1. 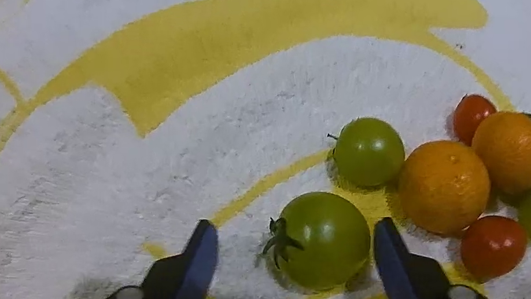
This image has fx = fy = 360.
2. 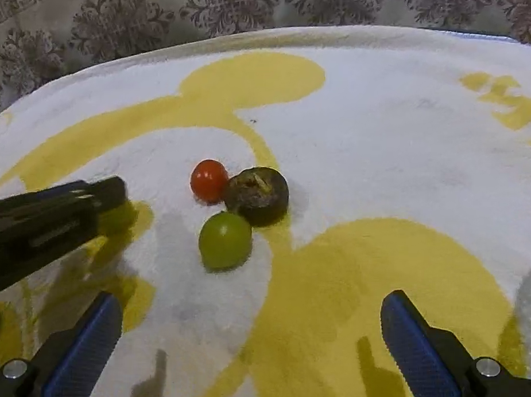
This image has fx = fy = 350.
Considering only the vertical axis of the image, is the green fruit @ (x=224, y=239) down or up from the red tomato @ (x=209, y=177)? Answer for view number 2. down
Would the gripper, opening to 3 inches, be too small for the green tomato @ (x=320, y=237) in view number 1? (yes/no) no
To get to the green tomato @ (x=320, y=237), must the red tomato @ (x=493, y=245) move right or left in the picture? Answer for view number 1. left
